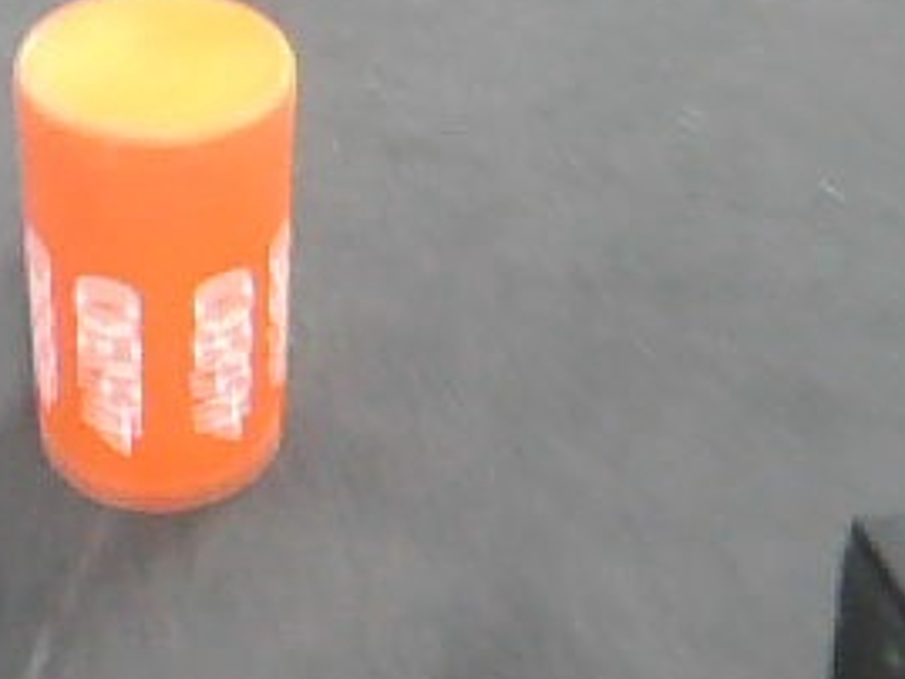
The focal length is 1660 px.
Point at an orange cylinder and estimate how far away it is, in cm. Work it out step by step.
Position in the image: (156, 92)
Edge pixels: (28, 248), (291, 248)
Apparent span = 291 − 28 = 263 px
True span ≈ 4.1 cm
Distance = focal length × true span ÷ apparent span = 1660 × 4.1 ÷ 263 = 25.9 cm
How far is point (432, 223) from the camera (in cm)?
34.6
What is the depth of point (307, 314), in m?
0.321
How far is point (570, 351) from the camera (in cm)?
31.6
